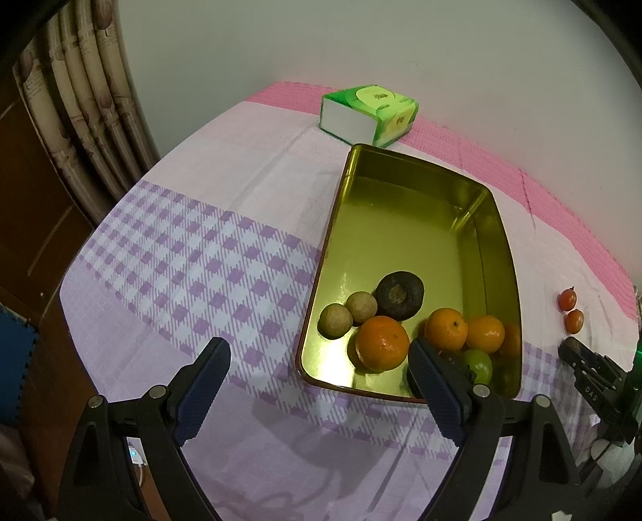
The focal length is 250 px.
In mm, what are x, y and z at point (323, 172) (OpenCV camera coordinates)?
(4, -120, 279)

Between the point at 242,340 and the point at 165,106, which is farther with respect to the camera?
the point at 165,106

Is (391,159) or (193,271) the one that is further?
(391,159)

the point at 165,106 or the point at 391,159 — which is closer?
the point at 391,159

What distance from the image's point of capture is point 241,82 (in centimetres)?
47.3

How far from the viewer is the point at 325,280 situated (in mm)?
211

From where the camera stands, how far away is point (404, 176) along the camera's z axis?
261 mm

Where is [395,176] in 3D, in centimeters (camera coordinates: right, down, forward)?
(8.9, -11.3, 26.6)

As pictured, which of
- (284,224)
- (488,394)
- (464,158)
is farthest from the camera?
(464,158)

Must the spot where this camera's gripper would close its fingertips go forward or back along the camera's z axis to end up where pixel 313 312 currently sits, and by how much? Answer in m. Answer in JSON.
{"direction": "forward", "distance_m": 0.066}

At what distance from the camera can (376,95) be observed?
0.286m

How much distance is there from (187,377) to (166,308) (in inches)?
5.63

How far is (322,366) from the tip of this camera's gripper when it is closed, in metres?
0.059

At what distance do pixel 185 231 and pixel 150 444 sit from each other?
22.4 centimetres

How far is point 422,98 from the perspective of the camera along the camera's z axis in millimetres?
368

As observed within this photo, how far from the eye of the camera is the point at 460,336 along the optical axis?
170 millimetres

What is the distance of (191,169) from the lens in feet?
0.893

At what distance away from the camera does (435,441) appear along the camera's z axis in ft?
0.499

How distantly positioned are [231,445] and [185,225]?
0.701ft

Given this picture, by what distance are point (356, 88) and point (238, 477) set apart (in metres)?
0.480

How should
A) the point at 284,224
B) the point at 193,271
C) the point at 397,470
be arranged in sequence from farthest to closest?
1. the point at 284,224
2. the point at 193,271
3. the point at 397,470

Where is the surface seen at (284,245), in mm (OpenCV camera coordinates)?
(-32, -25, 225)

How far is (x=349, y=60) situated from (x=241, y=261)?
458 millimetres

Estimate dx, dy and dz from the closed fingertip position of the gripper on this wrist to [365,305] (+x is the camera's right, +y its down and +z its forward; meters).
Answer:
(0.034, -0.010, 0.052)

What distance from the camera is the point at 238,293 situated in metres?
0.199

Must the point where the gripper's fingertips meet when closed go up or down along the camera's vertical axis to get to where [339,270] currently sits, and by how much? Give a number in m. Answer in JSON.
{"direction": "up", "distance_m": 0.036}
